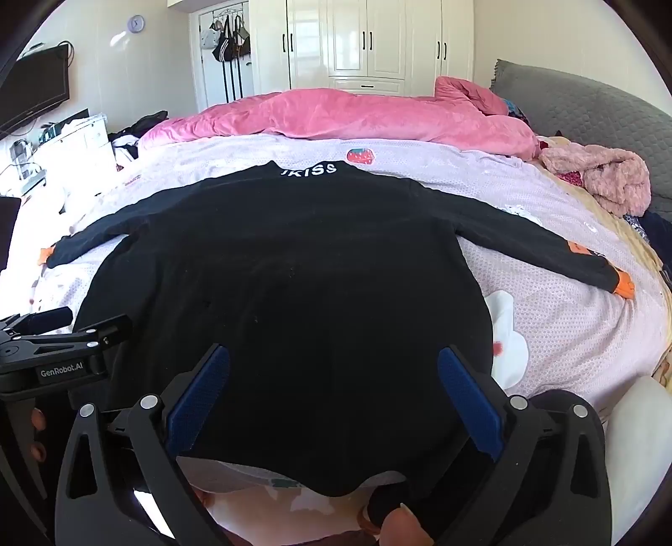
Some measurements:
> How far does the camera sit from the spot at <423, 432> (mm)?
135
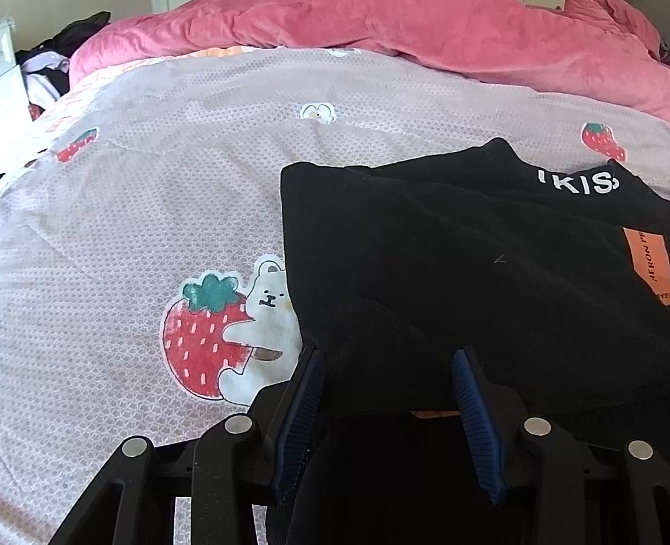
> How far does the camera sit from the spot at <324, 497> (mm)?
98
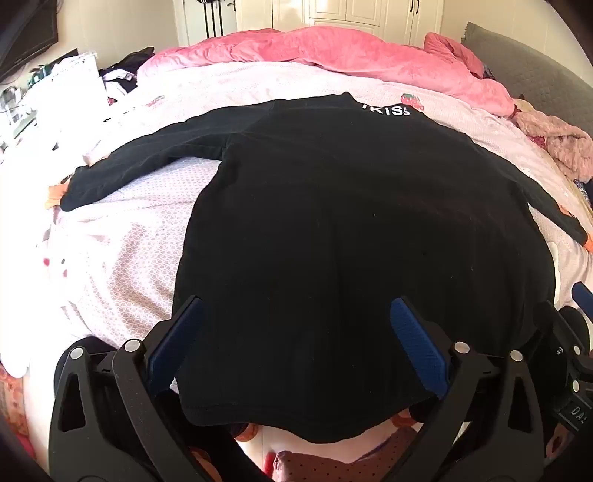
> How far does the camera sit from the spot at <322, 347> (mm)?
125
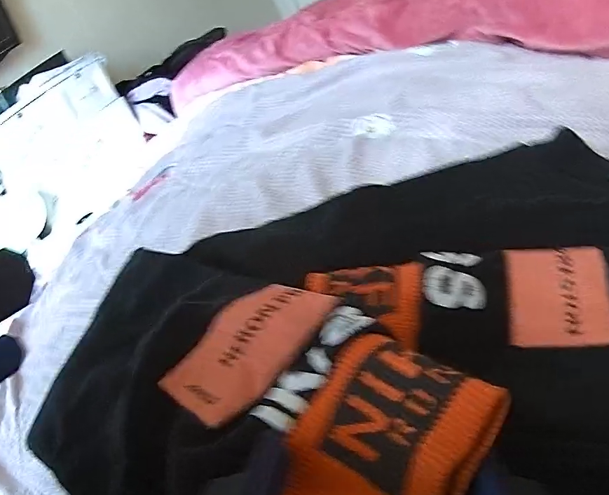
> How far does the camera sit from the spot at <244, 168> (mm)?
379
